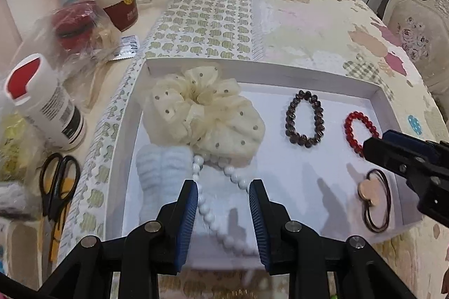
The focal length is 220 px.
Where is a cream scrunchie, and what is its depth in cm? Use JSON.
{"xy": [198, 110], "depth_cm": 19.0}
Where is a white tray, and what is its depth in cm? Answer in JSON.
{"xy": [314, 182], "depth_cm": 20.7}
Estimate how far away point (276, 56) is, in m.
0.306
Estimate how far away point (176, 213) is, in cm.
8.7
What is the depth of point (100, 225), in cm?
16.1
